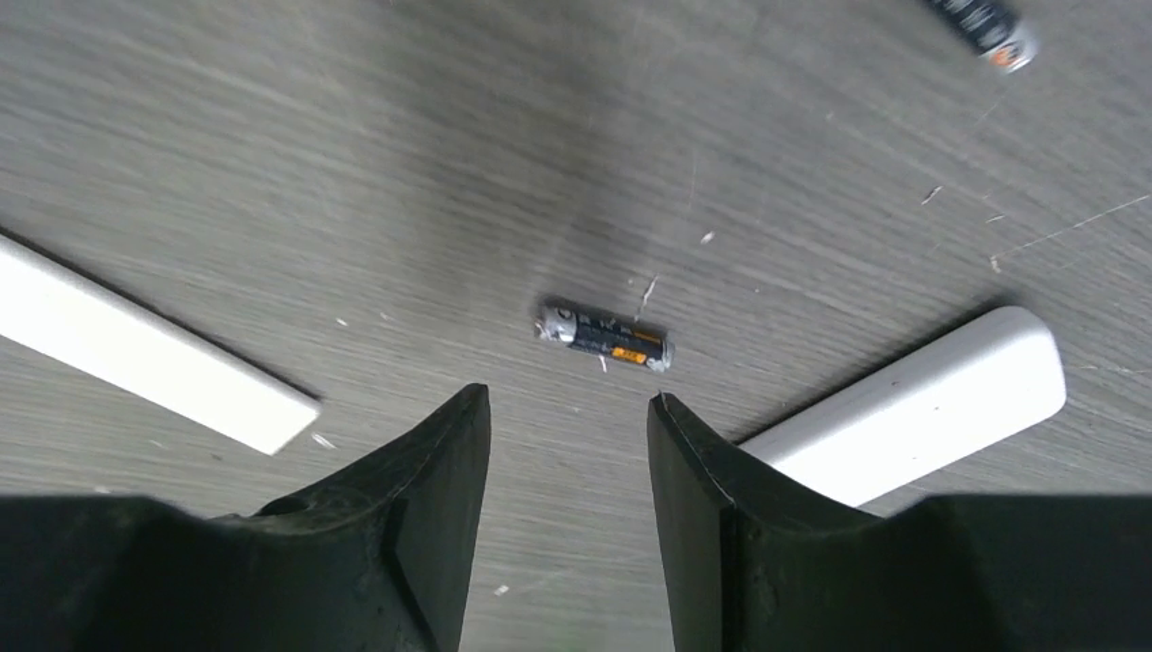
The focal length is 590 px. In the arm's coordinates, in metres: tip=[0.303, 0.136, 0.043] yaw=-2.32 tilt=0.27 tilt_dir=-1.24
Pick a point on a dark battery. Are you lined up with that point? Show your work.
Dark battery: pixel (598, 333)
Spot straight below the gripper: (559, 342)
Offset right in the picture ≈ 0.011 m
Offset up in the picture ≈ 0.001 m
Picture right, in the arm's axes = (cos(yaw), sin(yaw)) = (cos(-2.32), sin(-2.32)) = (-0.681, -0.732)
Picture up, in the arm's axes = (-sin(yaw), cos(yaw)) = (0.732, -0.681)
Move = offset right × picture right + offset up × picture up = 0.011 × (-0.681, -0.732) + 0.001 × (0.732, -0.681) = (-0.007, -0.009) m
New position = tip + move = (0.303, 0.136) + (-0.007, -0.009) = (0.296, 0.127) m
Length of the move = √((-0.007)² + (-0.009)²) = 0.011 m
Lined up (within 0.02 m)? 0.011 < 0.02, so yes
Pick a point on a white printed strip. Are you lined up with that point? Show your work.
White printed strip: pixel (65, 318)
Spot straight below the gripper: (559, 342)
Offset right in the picture ≈ -0.128 m
Offset up in the picture ≈ 0.014 m
Picture right, in the arm's axes = (cos(yaw), sin(yaw)) = (cos(-2.32), sin(-2.32)) = (-0.681, -0.732)
Picture up, in the arm's axes = (-sin(yaw), cos(yaw)) = (0.732, -0.681)
Move = offset right × picture right + offset up × picture up = -0.128 × (-0.681, -0.732) + 0.014 × (0.732, -0.681) = (0.097, 0.084) m
New position = tip + move = (0.303, 0.136) + (0.097, 0.084) = (0.400, 0.220) m
Length of the move = √(0.097² + 0.084²) = 0.128 m
Lined up (within 0.02 m)? 0.128 ≥ 0.02, so no
